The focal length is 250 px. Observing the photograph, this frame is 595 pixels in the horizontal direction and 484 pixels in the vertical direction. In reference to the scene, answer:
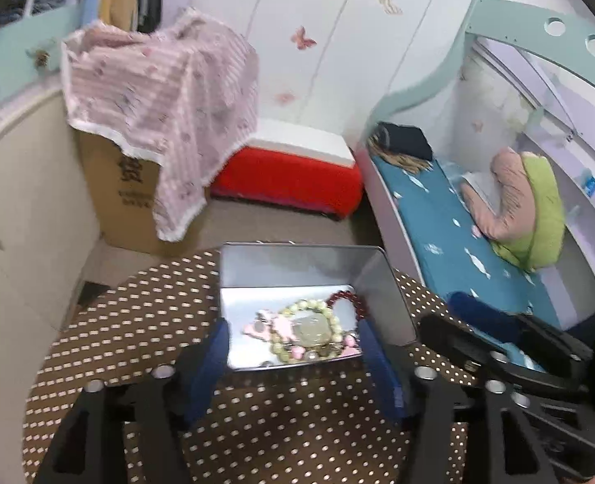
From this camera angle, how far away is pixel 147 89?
48.7 centimetres

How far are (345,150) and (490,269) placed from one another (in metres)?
0.93

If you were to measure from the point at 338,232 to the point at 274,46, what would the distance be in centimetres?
108.2

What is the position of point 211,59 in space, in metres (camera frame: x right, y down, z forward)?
(-0.245, -0.530, 0.570)

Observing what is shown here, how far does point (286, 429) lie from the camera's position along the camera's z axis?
163 millimetres

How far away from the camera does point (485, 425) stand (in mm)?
45

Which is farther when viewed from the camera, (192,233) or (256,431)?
(192,233)

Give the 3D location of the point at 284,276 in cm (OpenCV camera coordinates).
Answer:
(-1.2, 3.1, 22.6)

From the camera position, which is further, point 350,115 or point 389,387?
point 350,115

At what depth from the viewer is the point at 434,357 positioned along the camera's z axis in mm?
239

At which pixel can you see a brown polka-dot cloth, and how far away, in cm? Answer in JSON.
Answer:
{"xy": [139, 324], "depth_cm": 18.5}

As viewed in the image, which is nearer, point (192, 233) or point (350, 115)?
point (192, 233)

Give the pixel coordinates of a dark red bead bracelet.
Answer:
(347, 300)

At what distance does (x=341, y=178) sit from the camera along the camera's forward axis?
1.24 m

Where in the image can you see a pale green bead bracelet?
(293, 309)

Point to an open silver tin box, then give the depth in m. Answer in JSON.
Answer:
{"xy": [382, 295], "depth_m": 0.224}

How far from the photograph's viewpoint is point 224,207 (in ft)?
4.33

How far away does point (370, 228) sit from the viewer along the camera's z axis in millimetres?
1523

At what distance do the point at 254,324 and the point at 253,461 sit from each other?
0.12m

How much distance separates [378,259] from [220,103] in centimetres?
79.9

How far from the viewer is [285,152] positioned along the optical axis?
116.4cm
